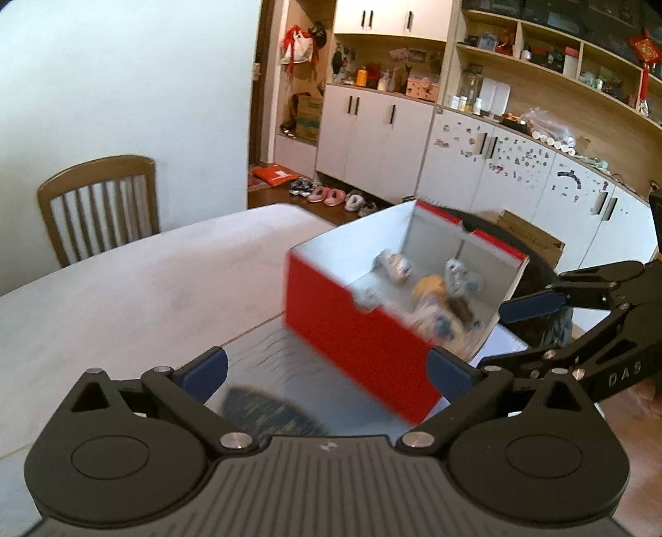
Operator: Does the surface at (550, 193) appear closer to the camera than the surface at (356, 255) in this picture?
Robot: no
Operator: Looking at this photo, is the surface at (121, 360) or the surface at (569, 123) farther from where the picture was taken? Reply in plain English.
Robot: The surface at (569, 123), it's more distant.
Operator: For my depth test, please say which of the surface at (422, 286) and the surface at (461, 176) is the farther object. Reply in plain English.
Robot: That would be the surface at (461, 176).
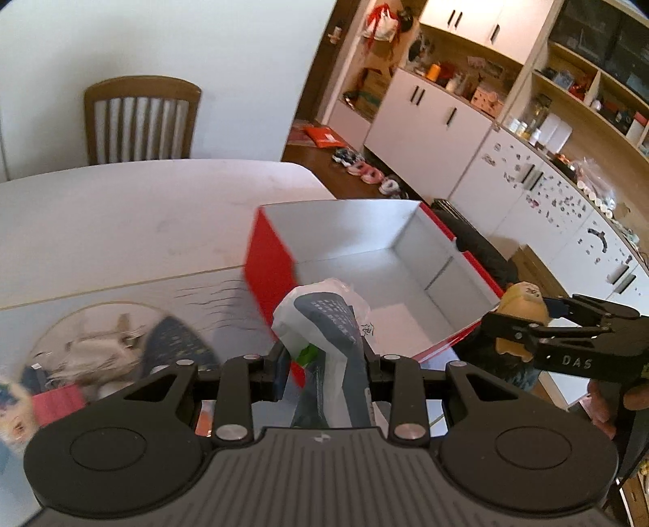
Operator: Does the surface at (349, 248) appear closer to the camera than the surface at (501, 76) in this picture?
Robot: yes
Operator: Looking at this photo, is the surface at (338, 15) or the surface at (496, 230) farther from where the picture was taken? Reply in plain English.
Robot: The surface at (338, 15), it's more distant.
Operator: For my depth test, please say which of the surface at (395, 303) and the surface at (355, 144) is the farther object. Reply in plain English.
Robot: That would be the surface at (355, 144).
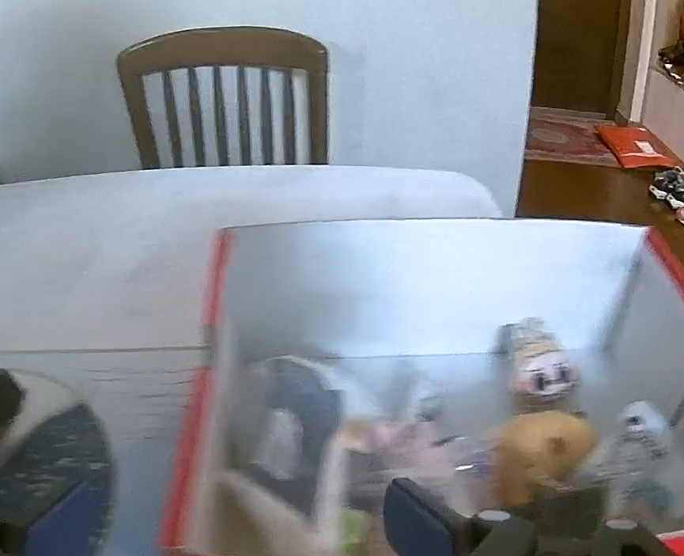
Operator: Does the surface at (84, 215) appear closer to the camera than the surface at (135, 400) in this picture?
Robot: no
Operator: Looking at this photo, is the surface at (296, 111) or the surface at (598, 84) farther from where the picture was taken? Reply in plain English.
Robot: The surface at (598, 84), it's more distant.
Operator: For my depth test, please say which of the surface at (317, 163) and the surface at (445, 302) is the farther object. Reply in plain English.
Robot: That would be the surface at (317, 163).
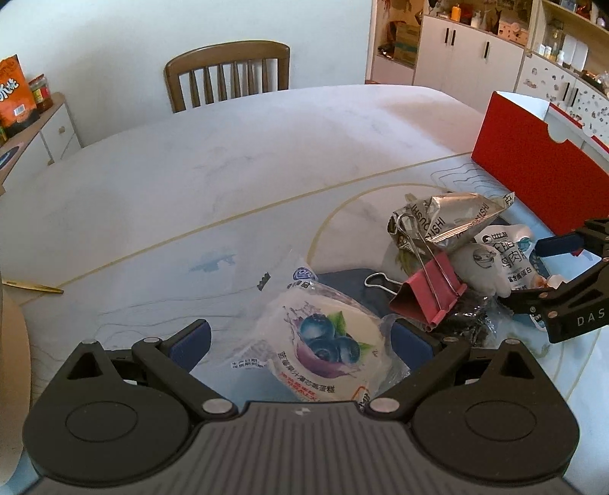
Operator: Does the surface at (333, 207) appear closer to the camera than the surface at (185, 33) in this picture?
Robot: yes
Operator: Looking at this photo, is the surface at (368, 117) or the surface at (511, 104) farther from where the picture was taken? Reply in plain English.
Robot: The surface at (368, 117), it's more distant.
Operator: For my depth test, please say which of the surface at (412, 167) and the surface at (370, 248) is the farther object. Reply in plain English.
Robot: That would be the surface at (412, 167).
